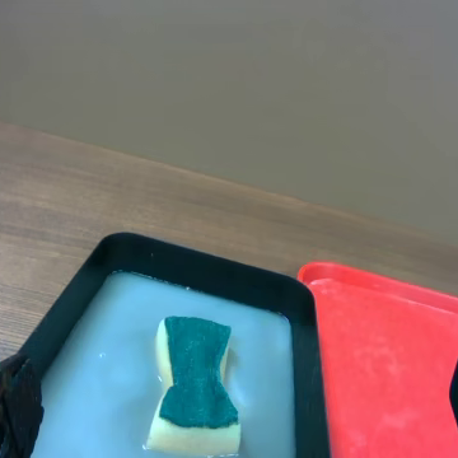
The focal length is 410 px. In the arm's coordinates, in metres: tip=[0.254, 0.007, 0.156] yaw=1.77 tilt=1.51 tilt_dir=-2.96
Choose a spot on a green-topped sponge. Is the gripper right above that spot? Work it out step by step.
Green-topped sponge: at (196, 421)
Going straight down, the gripper lands: below the picture
Offset right in the picture ≈ 0.010 m
Offset up in the picture ≈ 0.085 m
Picture right, in the arm's axes = (cos(yaw), sin(yaw)) = (cos(1.77), sin(1.77)) = (-0.198, 0.980)
Picture up, in the arm's axes = (-sin(yaw), cos(yaw)) = (-0.980, -0.198)
Move = offset right × picture right + offset up × picture up = 0.010 × (-0.198, 0.980) + 0.085 × (-0.980, -0.198) = (-0.085, -0.007) m
New position = tip + move = (0.254, 0.007) + (-0.085, -0.007) = (0.169, 0.000) m
Length of the move = √((-0.085)² + (-0.007)²) = 0.085 m
Lined up (within 0.02 m)? 0.085 ≥ 0.02, so no
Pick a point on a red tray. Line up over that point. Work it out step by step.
Red tray: at (400, 328)
Going straight down, the gripper lands: below the picture
Offset right in the picture ≈ 0.208 m
Offset up in the picture ≈ 0.246 m
Picture right, in the arm's axes = (cos(yaw), sin(yaw)) = (cos(1.77), sin(1.77)) = (-0.198, 0.980)
Picture up, in the arm's axes = (-sin(yaw), cos(yaw)) = (-0.980, -0.198)
Move = offset right × picture right + offset up × picture up = 0.208 × (-0.198, 0.980) + 0.246 × (-0.980, -0.198) = (-0.282, 0.155) m
New position = tip + move = (0.254, 0.007) + (-0.282, 0.155) = (-0.028, 0.162) m
Length of the move = √((-0.282)² + 0.155²) = 0.322 m
Already lined up (within 0.02 m)? 0.322 ≥ 0.02, so no
